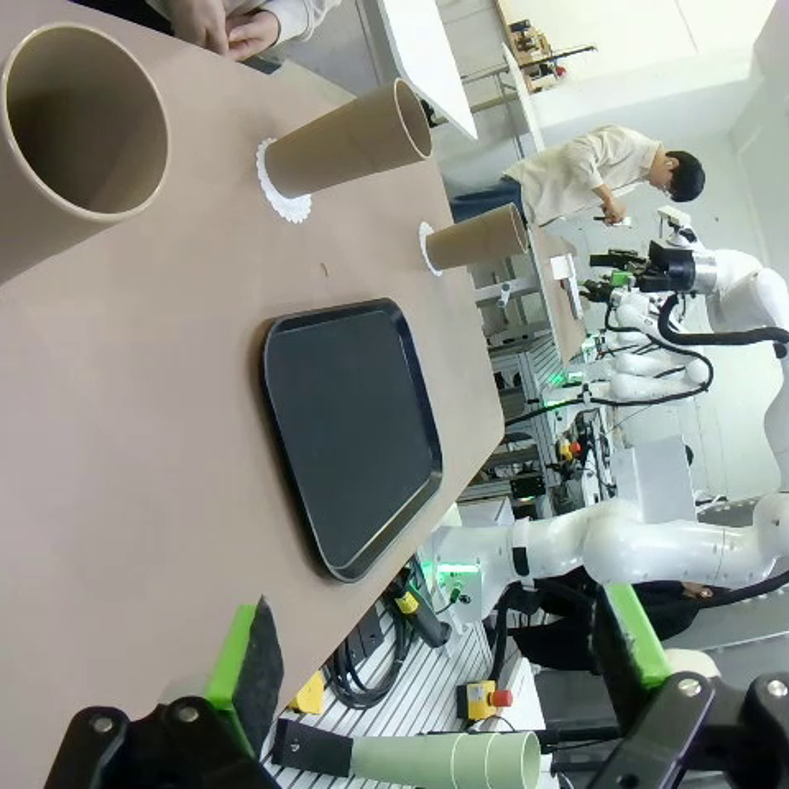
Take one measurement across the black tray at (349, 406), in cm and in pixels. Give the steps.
True size ≈ 26.0 cm
Edges: (323, 311), (387, 544)
Size in pixels = √((387 − 323)² + (544 − 311)²) = 242 px
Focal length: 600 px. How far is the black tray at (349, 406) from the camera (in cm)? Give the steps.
Depth = focal length × true size / size in pixels = 600 × 26.0 / 242 = 64.5 cm
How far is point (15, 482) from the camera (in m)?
0.27
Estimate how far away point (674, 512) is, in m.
2.41
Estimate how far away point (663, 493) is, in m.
2.47
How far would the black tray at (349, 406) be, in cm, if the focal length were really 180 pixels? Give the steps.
Depth = focal length × true size / size in pixels = 180 × 26.0 / 242 = 19.3 cm
